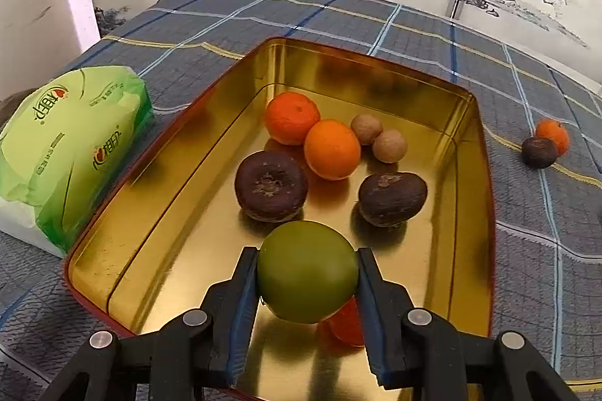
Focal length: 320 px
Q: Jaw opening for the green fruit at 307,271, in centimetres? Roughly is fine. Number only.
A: 3
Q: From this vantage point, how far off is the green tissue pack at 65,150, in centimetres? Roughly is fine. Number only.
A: 14
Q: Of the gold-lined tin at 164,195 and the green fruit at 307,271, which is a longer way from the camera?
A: gold-lined tin
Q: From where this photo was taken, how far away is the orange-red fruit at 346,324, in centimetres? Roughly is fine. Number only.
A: 13
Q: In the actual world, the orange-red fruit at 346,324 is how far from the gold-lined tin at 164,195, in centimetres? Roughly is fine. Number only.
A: 12
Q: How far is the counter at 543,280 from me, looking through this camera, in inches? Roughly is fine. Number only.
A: 7
